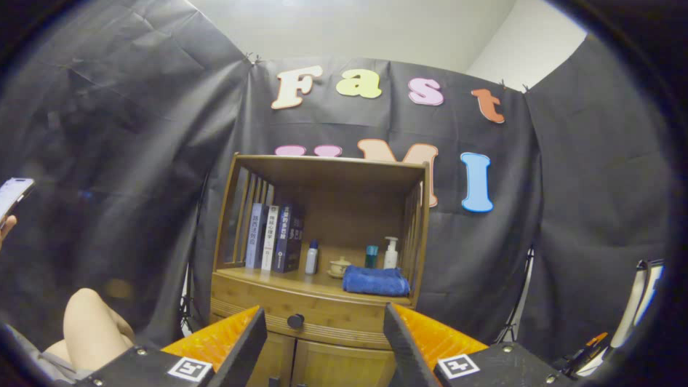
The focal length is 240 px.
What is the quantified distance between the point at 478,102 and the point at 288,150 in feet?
3.501

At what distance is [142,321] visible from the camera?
0.538 meters

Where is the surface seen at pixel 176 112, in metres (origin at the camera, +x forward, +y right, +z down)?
(0.783, -0.703, -0.431)

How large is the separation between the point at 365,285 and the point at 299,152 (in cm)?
76.0

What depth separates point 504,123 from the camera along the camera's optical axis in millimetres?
1025

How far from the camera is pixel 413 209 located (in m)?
0.723

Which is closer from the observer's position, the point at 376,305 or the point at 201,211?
the point at 376,305

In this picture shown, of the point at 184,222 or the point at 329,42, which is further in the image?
the point at 329,42

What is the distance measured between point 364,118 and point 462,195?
602 mm

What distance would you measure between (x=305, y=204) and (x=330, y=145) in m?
0.337

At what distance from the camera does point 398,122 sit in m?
1.073

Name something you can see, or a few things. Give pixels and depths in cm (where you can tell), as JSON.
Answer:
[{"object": "countertop", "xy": [292, 281]}, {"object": "wooden cabinet", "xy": [315, 355], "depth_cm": 46.7}, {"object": "folded blue cloth", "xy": [376, 281], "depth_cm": 56.5}, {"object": "dark round knob", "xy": [295, 321], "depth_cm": 47.4}, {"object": "phone", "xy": [1, 209]}, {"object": "knee", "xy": [91, 326]}]

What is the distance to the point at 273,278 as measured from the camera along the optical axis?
62.3 centimetres

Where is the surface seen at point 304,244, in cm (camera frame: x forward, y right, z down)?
(91.3, -15.6, 22.8)

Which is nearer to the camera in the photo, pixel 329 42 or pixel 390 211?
pixel 390 211

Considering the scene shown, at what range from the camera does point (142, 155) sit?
0.638 m

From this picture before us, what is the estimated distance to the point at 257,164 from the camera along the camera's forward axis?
0.711 metres

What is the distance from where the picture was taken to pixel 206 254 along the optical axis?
89.5 cm
